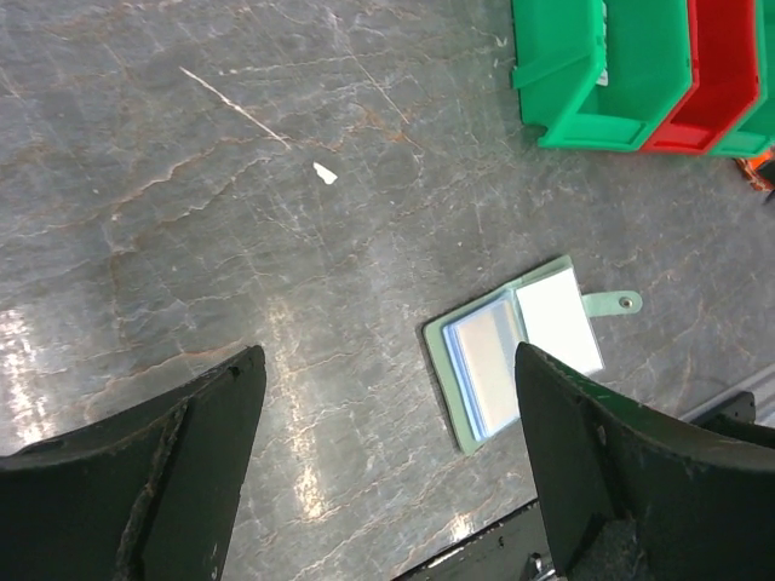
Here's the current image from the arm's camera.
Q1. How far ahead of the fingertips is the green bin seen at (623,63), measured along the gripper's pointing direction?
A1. 13.0 inches

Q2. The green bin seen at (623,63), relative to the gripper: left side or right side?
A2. Right

